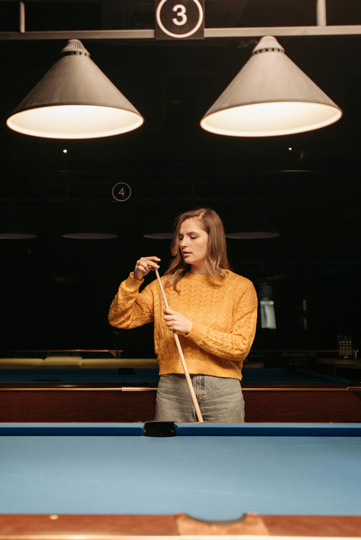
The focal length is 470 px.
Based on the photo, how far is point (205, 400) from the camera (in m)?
2.11

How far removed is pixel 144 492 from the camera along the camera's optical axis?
1069mm

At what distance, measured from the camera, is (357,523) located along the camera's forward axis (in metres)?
0.85

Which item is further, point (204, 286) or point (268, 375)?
point (268, 375)

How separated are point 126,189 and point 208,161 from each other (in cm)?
129

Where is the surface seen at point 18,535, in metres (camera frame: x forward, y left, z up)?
(0.81, 0.28, -0.46)

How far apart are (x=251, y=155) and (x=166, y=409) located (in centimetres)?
439

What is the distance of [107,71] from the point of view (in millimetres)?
3490

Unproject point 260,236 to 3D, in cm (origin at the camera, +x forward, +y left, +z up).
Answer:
(482, -82, 35)

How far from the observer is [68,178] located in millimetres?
6371

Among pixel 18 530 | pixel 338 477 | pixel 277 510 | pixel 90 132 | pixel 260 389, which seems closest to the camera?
pixel 18 530

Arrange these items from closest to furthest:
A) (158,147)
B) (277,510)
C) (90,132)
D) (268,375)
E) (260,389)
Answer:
(277,510), (90,132), (260,389), (268,375), (158,147)

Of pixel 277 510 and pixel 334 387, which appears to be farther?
pixel 334 387

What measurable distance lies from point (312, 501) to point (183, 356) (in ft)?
3.79

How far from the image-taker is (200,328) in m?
2.07

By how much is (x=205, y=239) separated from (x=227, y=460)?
1.21 m

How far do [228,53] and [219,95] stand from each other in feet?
1.57

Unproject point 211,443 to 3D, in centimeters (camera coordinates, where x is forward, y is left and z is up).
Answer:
(153, -10, -57)

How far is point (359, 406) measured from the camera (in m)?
2.90

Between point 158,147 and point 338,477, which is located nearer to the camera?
point 338,477

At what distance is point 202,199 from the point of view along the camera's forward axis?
5434 millimetres

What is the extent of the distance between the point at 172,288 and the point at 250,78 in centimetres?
107

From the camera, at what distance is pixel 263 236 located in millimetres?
4832
